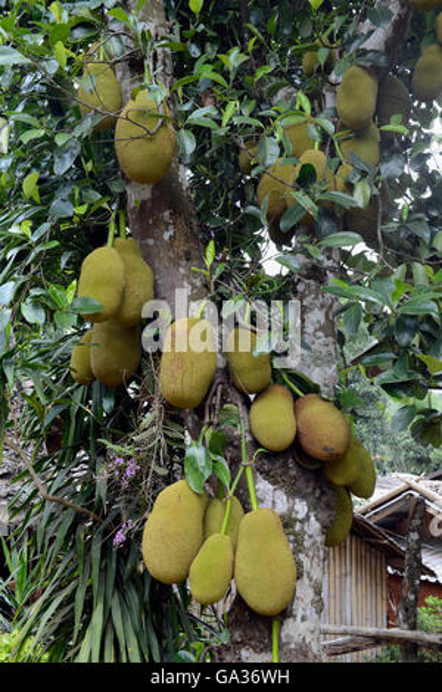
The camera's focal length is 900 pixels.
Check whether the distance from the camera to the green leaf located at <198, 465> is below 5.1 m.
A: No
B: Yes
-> B
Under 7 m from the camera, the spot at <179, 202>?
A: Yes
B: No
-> A
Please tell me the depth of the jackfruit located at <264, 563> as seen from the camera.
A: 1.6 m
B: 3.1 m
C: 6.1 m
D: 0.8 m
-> B
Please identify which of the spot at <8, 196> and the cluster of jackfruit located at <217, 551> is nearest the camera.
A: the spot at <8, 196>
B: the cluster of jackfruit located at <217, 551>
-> B
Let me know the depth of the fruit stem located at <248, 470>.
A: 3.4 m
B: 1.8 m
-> A
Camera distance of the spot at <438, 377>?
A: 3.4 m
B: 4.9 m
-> A
